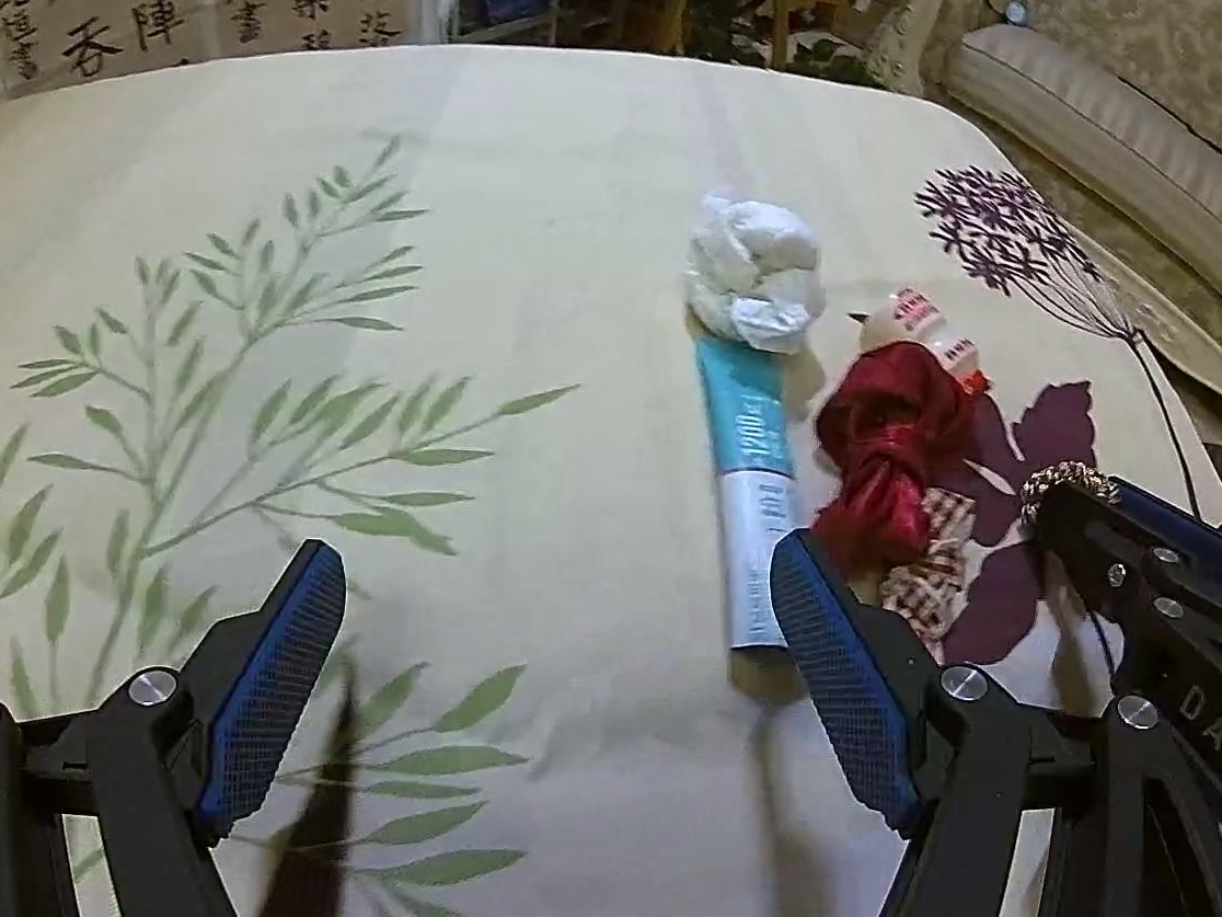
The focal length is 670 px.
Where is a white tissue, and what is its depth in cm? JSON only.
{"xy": [751, 260], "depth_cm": 17.7}
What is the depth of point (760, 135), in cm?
28.4
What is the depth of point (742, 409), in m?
0.168
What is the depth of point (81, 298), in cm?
19.3
